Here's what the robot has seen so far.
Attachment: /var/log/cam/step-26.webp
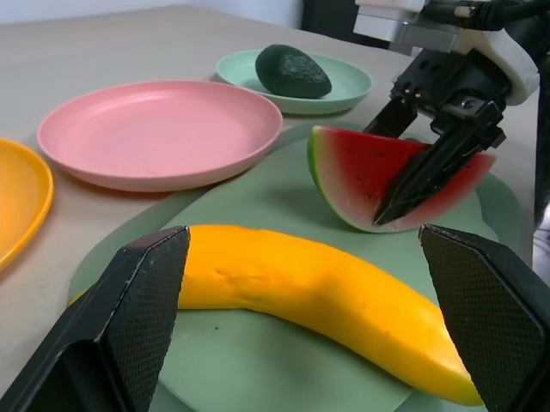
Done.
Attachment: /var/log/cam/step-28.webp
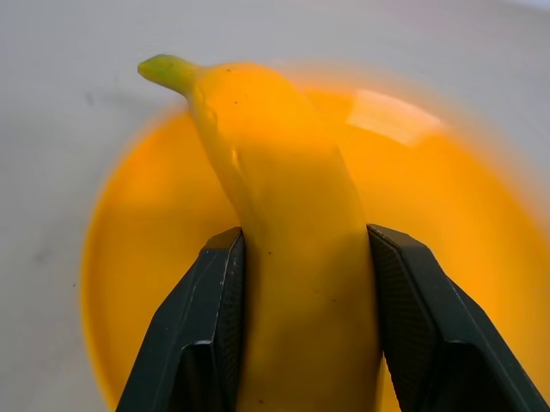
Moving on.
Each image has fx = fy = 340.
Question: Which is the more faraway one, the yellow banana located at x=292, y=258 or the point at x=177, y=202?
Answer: The point at x=177, y=202.

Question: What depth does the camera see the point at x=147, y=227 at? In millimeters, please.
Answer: 123 mm.

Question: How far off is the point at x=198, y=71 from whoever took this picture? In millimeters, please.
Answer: 105 mm.

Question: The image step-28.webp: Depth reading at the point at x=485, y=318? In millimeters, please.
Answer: 64 mm.

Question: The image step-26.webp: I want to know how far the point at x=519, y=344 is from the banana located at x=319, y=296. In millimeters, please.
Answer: 93 mm.

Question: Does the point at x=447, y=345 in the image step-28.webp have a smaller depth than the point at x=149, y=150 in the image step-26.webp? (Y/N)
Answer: Y.

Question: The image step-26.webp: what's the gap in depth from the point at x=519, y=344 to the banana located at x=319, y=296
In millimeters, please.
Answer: 88 mm.

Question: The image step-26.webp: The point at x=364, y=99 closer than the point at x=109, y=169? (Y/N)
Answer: N.

